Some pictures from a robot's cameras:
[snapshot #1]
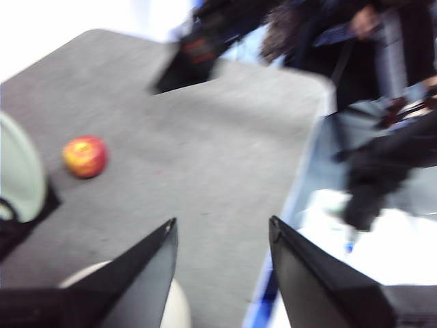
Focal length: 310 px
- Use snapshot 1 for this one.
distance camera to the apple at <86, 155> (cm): 54.4
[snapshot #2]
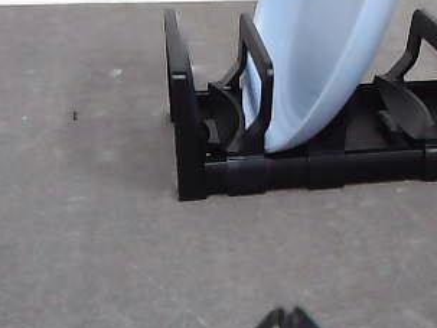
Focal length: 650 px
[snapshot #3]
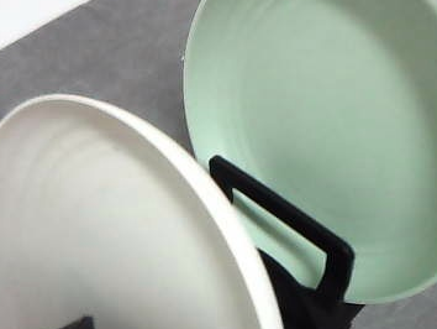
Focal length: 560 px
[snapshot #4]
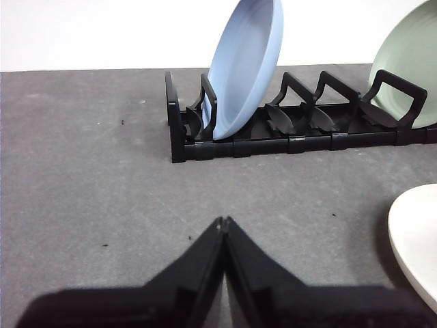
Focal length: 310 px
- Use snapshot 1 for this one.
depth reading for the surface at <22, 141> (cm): 42.2
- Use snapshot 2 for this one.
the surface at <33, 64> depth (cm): 56.3
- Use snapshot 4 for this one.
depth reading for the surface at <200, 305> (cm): 7.7
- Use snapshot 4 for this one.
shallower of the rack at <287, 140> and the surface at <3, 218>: surface at <3, 218>
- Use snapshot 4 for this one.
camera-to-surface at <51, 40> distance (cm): 62.1
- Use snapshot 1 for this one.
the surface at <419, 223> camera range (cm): 52.6
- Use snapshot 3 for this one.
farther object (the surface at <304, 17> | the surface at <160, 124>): surface at <160, 124>
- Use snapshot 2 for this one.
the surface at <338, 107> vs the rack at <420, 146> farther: rack at <420, 146>
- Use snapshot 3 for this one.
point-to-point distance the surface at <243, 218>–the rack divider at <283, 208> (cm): 6.9
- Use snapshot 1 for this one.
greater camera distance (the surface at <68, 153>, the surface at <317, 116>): surface at <317, 116>
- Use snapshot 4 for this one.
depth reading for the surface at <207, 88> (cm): 39.2
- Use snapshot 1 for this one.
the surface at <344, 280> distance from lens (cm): 8.0
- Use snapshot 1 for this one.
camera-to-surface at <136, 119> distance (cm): 70.4
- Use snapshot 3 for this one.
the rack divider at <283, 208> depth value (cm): 31.4
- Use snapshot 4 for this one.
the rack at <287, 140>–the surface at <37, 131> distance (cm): 34.0
